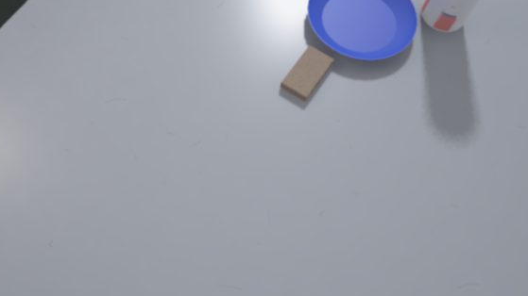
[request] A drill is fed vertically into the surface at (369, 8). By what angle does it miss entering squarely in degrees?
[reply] 0 degrees
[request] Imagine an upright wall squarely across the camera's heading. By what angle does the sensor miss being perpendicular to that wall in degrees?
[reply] 24 degrees
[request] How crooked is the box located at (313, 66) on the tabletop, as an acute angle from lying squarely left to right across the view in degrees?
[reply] 57 degrees
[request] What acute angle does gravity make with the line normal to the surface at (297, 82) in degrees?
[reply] 0 degrees
